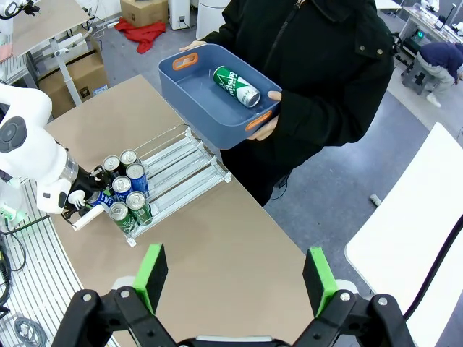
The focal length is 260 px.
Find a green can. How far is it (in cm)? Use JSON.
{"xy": [234, 83], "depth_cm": 62.5}
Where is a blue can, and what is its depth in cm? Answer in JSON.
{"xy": [135, 170], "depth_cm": 67.8}
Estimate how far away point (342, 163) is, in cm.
205.6
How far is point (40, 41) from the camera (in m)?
1.189
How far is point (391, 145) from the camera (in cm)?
223.2
